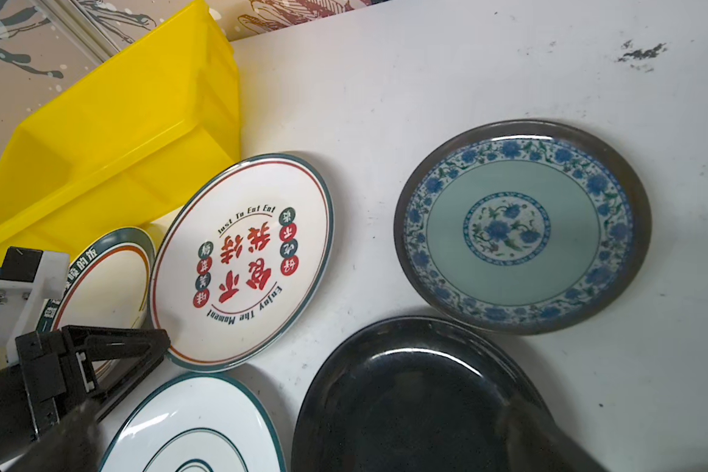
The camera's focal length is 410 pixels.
Estimate how much forward motion is left before the fingertips come level with the black plate @ x=406, y=439. Tell me briefly.
Answer:
Roughly 0.094 m ahead of the tips.
In the wrist-mounted camera's picture, how far above or below the tool's aim does the black plate @ x=406, y=439 appear? Tell me briefly.
Answer:
You need 0.143 m down.
